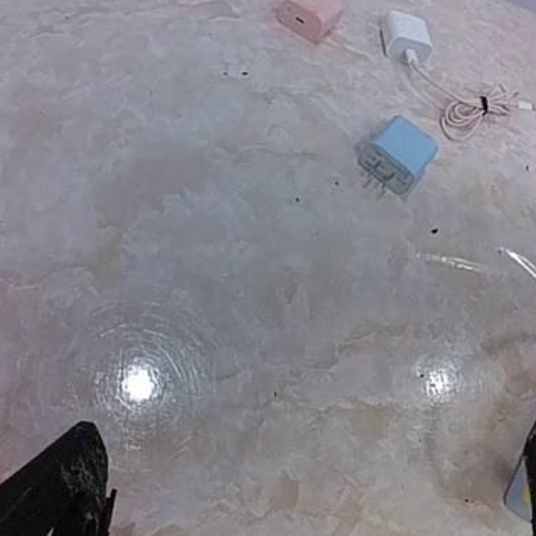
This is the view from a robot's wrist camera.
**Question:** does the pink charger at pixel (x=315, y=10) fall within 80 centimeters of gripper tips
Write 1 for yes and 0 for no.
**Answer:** 1

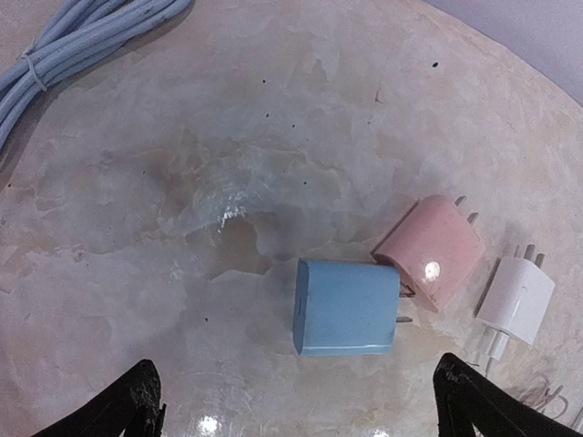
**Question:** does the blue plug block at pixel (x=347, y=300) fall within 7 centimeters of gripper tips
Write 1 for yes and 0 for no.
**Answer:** 1

